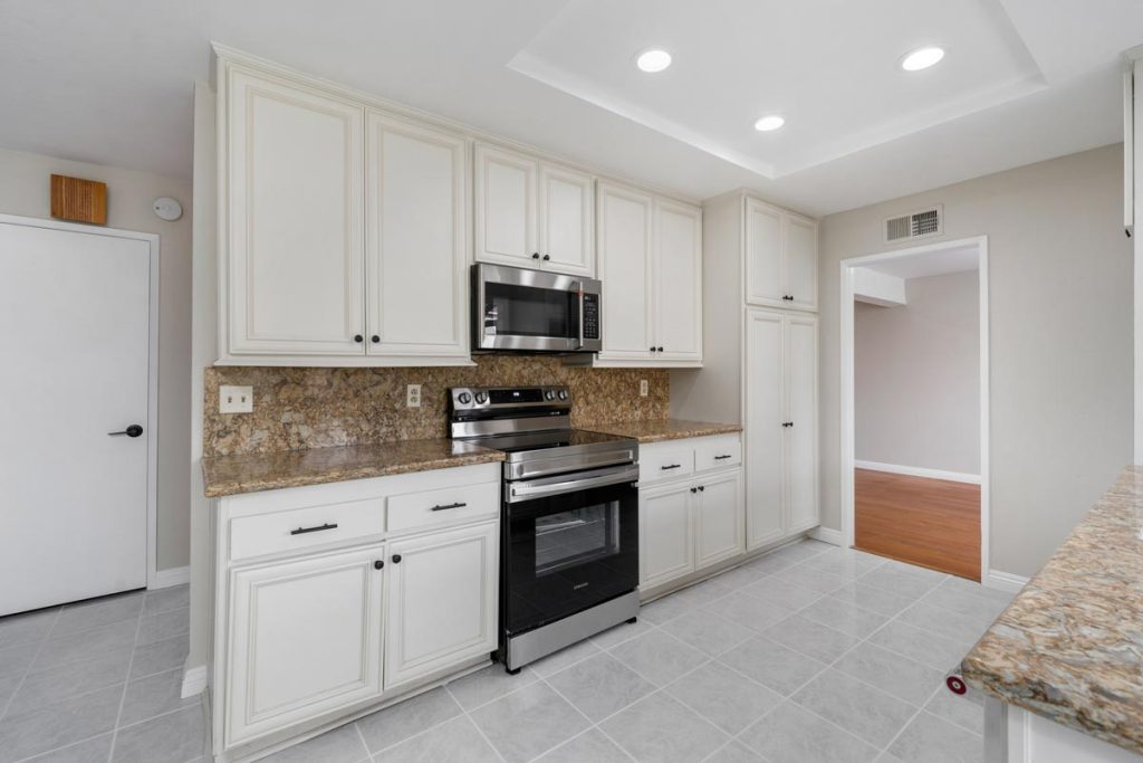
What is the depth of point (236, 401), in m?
2.229
